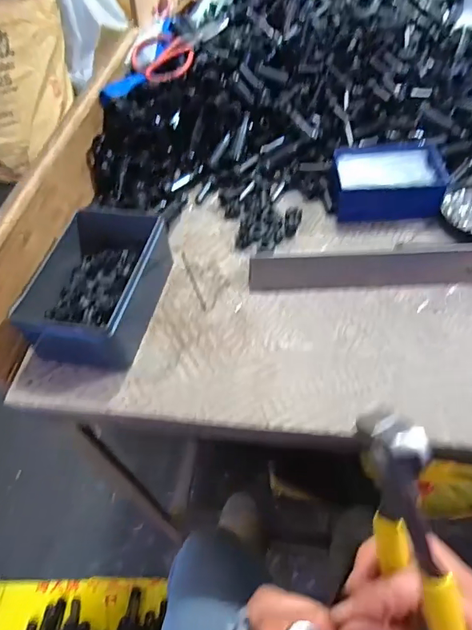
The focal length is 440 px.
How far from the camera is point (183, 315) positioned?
435mm

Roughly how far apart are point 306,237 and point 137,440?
770 mm

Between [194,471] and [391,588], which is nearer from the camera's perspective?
[391,588]

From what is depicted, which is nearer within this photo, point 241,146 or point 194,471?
point 241,146

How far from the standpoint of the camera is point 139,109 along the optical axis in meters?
0.566

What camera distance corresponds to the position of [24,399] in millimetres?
395

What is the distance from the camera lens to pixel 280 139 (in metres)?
0.565

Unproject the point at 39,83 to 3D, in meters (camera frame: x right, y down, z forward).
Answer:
(-0.780, -0.918, 1.745)

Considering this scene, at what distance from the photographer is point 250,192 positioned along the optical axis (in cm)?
52.6

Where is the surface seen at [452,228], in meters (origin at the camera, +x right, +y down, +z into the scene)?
(0.232, -0.092, 0.474)

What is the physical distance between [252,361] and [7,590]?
968 millimetres

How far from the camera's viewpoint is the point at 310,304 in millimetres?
429

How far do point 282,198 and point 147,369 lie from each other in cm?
26.4

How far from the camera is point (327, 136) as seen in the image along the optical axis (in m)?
0.562

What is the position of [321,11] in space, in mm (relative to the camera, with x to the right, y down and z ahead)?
(115, -407, 591)

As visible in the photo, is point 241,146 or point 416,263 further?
point 241,146

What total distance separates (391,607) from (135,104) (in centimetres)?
57.6

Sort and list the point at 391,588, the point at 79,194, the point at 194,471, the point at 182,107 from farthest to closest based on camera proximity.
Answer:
the point at 194,471
the point at 182,107
the point at 79,194
the point at 391,588

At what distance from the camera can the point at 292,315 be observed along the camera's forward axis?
0.423 meters

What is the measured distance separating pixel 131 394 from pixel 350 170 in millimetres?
333

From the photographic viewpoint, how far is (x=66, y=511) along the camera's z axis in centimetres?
107.9

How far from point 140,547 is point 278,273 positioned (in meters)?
0.846

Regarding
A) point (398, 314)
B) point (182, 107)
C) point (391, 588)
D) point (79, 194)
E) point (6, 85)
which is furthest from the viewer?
point (6, 85)
